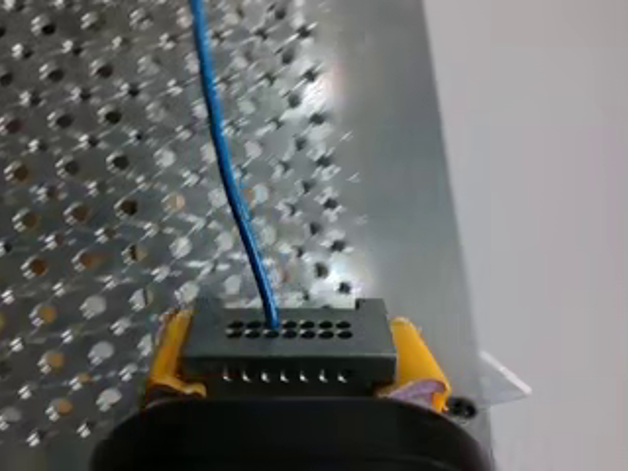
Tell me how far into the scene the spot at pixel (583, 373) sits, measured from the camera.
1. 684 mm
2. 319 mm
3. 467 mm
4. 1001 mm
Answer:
2
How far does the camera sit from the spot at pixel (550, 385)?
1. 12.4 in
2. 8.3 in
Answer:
1
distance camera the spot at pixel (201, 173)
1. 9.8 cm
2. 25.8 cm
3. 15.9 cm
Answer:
2
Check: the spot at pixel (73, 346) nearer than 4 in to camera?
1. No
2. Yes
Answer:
1
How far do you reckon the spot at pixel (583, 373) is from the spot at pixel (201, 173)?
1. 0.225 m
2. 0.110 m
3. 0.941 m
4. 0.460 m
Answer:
1
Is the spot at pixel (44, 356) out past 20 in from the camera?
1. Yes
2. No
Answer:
2
